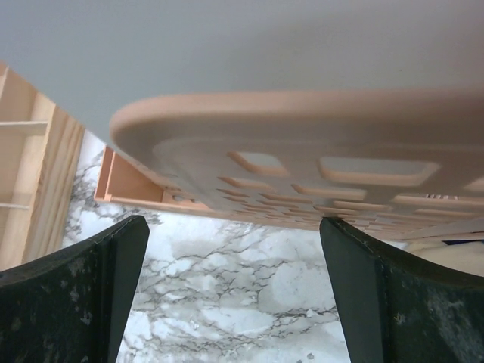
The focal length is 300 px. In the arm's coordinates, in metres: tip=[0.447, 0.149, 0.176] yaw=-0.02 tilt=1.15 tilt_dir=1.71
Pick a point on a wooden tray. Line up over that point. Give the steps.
Wooden tray: at (41, 212)
Going straight down, the gripper lands at: (293, 240)
Gap right in the image ~ -0.301 m
Gap up in the image ~ 0.042 m
Image right, in the arm's axes = (cos(yaw), sin(yaw)) = (cos(-0.02), sin(-0.02)) = (1.000, -0.020)
Image up, in the arm's axes = (-sin(yaw), cos(yaw)) = (0.020, 1.000)
Move = gap right * image right + gap up * image up = -0.301 * (1.000, -0.020) + 0.042 * (0.020, 1.000) = (-0.300, 0.048) m
Goal = tip + move = (0.447, 0.149) + (-0.300, 0.048) = (0.147, 0.197) m
Distance to move = sqrt((-0.300)**2 + 0.048**2) = 0.304 m
Lined up already (within 0.02 m)? 0.304 >= 0.02, so no
